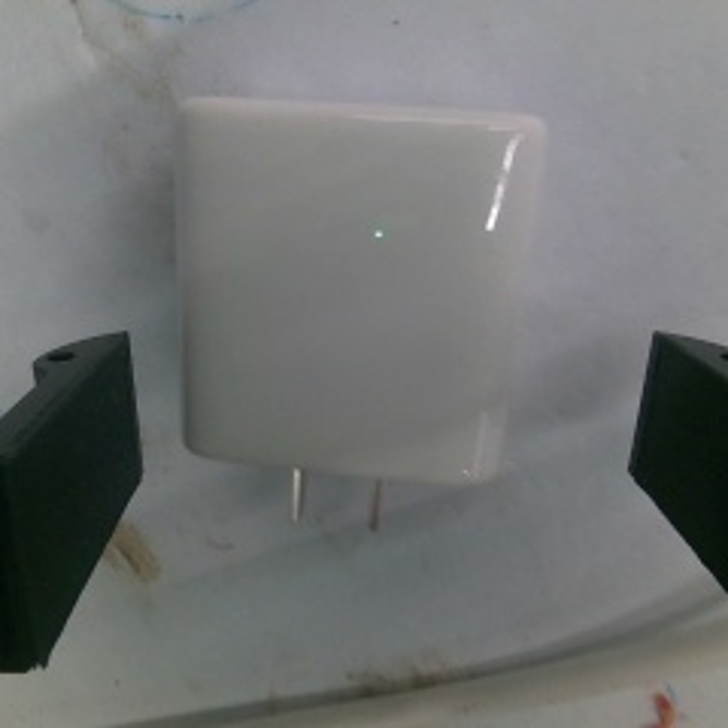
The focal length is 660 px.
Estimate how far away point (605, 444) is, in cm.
11.5
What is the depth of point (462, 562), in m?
0.127
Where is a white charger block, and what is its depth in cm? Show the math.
Position in the image: (356, 207)
Endpoints: (339, 470), (363, 107)
Apparent size = √((363 − 339)² + (470 − 107)²) = 364 px
Real size ≈ 5.3 cm
Distance = focal length × real size ÷ apparent size = 660 × 5.3 ÷ 364 = 9.6 cm
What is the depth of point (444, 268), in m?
0.092
